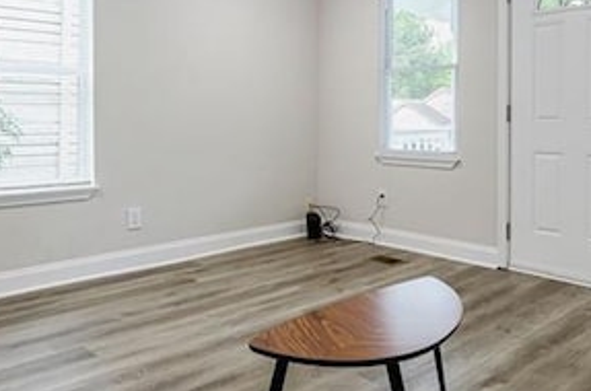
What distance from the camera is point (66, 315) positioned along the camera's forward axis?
3390mm

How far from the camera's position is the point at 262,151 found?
194 inches

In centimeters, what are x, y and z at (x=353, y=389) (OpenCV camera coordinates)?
(25, 76, 233)

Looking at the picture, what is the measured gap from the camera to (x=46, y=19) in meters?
3.84

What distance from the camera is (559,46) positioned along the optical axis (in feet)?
11.1

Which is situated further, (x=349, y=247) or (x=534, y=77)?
(x=349, y=247)

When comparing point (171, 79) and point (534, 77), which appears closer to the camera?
point (534, 77)

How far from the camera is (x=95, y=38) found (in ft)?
13.0

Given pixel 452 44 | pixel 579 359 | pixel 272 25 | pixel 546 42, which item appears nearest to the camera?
pixel 579 359

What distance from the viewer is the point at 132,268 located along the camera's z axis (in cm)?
429

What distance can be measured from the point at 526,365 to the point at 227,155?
2968mm

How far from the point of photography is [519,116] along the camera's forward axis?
12.0 feet

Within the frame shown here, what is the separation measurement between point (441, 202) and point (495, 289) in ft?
3.22

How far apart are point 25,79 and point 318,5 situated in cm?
252

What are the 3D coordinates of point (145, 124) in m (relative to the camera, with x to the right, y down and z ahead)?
(-1.05, -0.54, 4.27)

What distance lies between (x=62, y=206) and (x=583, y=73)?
3.47 metres

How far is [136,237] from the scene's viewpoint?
4.32 meters

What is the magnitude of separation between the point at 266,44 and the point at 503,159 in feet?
7.41

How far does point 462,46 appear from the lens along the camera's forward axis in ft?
13.0

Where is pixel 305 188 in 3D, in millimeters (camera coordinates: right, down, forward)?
(124, -90, 5275)

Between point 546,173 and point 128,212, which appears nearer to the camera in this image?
point 546,173

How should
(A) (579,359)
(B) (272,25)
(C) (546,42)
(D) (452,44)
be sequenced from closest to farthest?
(A) (579,359), (C) (546,42), (D) (452,44), (B) (272,25)

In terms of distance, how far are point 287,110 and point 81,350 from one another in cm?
277
